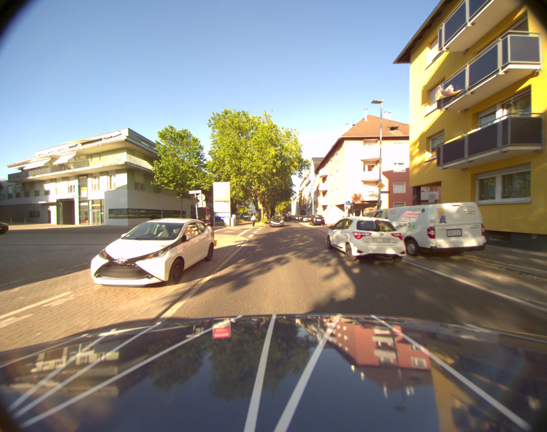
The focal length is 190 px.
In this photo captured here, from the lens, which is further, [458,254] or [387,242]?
[458,254]

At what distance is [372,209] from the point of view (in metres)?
26.9

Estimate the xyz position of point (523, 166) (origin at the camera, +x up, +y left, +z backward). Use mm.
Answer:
(1907, -9268, -7141)

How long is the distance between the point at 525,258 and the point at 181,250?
11.0 meters

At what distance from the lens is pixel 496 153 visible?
6948 mm

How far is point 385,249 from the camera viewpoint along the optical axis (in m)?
5.32

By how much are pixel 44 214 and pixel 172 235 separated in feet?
157

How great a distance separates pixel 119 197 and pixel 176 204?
12.1m

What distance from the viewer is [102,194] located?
2842 centimetres

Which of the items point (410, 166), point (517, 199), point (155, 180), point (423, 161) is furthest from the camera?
point (155, 180)

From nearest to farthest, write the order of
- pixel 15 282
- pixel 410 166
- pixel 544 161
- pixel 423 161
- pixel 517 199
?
pixel 15 282
pixel 544 161
pixel 517 199
pixel 423 161
pixel 410 166

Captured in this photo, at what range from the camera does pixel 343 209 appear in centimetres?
2996

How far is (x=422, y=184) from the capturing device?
12.0m

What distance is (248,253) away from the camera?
8.81m

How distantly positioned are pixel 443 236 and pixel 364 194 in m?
20.6

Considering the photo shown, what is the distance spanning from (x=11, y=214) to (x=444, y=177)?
70824 millimetres

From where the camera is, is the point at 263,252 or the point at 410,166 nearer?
the point at 263,252

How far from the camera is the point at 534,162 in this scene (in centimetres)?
679

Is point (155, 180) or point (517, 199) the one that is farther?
point (155, 180)

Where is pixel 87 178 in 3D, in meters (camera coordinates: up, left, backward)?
(6.63, 30.97, -31.77)

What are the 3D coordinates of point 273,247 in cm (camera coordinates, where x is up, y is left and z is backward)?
(-153, 7, -986)

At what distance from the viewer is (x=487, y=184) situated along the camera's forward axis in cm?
892

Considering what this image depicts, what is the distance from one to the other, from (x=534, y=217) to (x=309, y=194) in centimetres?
5199
